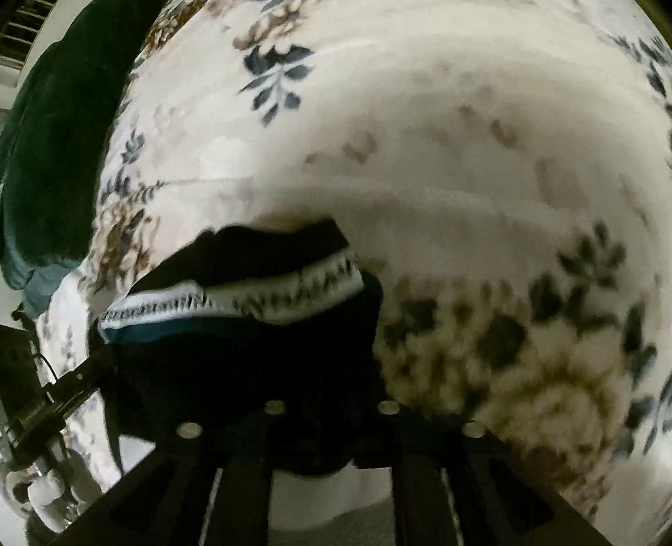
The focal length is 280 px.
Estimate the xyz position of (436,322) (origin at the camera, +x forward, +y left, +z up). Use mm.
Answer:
(91, -35, -17)

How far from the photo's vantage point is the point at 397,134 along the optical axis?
9.9cm

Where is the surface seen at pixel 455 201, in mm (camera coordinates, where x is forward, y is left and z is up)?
(91, -43, 26)

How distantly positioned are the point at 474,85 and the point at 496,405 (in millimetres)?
127

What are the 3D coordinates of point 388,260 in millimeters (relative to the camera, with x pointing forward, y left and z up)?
(99, -19, 4)

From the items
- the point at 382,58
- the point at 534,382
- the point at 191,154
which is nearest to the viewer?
the point at 534,382

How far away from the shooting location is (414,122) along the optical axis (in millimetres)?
96

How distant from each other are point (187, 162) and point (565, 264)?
200 millimetres

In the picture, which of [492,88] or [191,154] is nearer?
[492,88]

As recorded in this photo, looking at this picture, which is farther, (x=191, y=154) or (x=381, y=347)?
(x=191, y=154)

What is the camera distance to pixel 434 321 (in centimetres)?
9.1

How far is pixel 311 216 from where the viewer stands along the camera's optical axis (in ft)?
0.364

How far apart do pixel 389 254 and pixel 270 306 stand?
4.7cm

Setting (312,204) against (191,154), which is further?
(191,154)

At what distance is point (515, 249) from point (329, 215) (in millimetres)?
72

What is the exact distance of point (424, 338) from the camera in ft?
0.302

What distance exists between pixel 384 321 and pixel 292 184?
0.069m

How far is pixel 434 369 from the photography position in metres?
0.090

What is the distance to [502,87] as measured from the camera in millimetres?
81

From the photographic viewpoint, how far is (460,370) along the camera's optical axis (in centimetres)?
8.6

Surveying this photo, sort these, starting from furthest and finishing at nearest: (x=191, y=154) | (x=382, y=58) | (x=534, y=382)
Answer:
(x=191, y=154)
(x=382, y=58)
(x=534, y=382)

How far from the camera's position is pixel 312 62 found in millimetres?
114

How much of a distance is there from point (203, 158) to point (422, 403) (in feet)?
0.546
